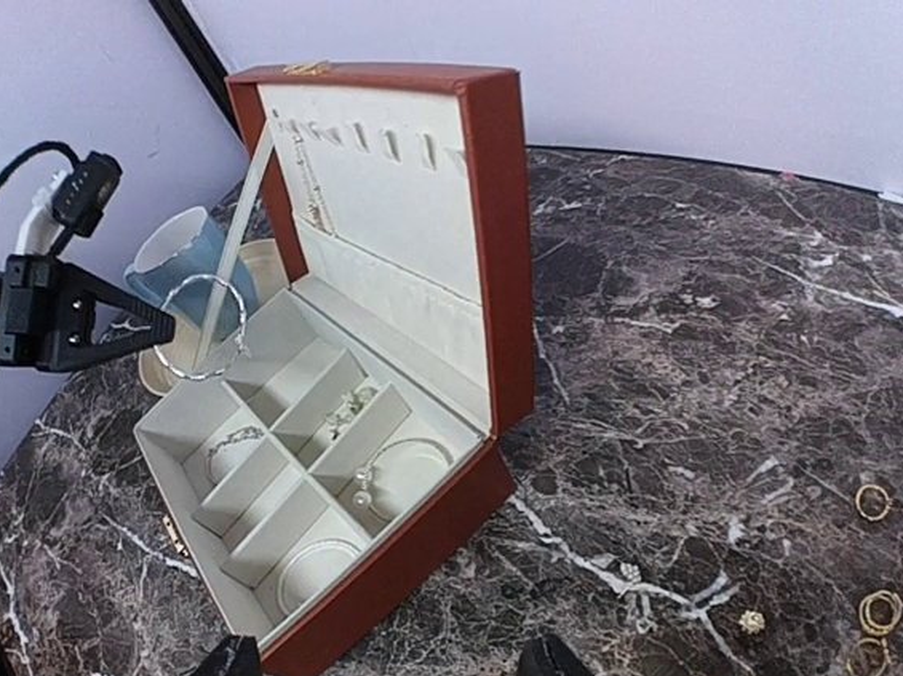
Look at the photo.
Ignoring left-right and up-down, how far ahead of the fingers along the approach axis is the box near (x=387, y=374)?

Roughly 25.1 centimetres ahead of the tips.

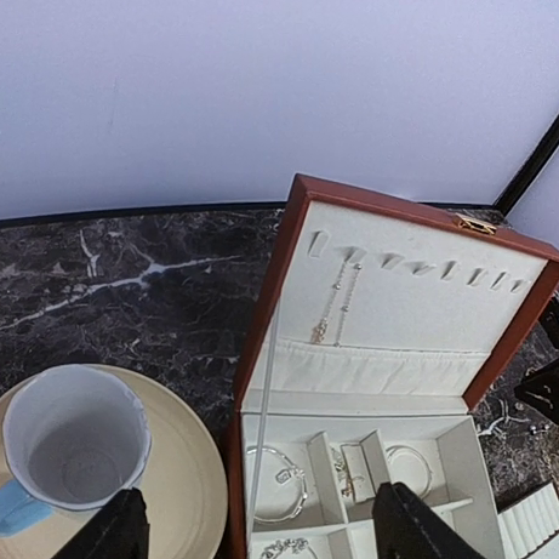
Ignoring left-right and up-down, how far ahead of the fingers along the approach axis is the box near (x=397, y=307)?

Roughly 19.1 centimetres ahead of the tips.

